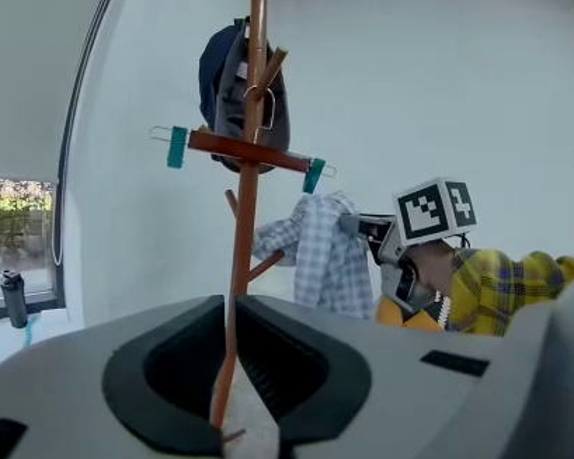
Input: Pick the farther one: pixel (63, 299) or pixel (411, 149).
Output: The more distant is pixel (411, 149).
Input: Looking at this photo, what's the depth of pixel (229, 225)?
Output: Maybe 108.3 cm.
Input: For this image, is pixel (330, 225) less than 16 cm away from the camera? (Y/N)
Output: N
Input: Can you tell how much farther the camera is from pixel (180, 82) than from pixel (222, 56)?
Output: 30.3 cm, approximately.
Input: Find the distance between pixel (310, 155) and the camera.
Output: Somewhere near 119.5 cm.
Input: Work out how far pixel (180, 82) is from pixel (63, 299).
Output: About 97.5 cm, straight-line.
